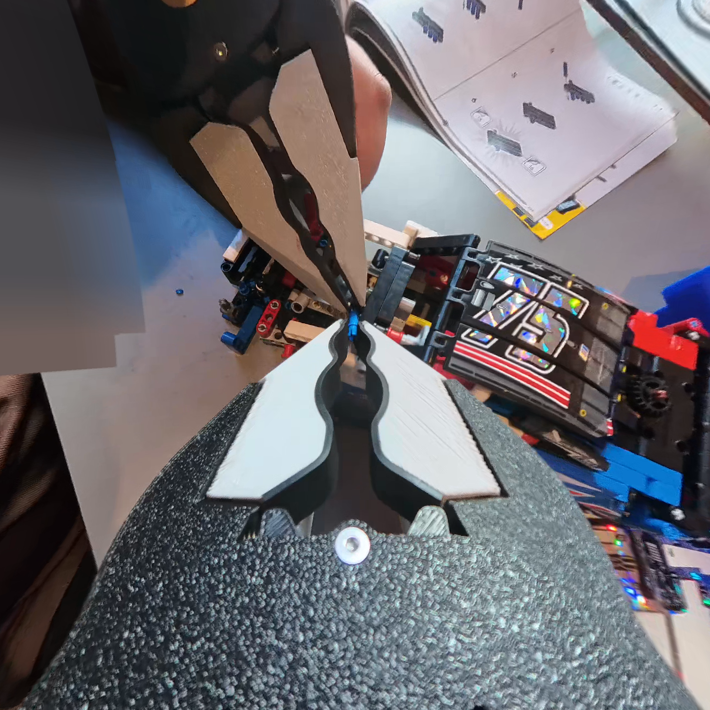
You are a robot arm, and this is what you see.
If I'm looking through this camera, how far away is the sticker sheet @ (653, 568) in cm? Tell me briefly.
Around 17.5 cm.

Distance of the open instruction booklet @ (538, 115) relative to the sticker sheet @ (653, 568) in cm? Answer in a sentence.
I get 35.1 cm.

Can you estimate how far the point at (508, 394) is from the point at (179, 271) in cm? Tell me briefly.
22.1 cm or so.

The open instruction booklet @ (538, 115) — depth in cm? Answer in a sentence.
I'd say 26.6 cm.

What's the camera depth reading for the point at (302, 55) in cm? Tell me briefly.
Roughly 11.6 cm from the viewpoint.

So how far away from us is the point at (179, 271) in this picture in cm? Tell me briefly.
Depth: 21.0 cm.

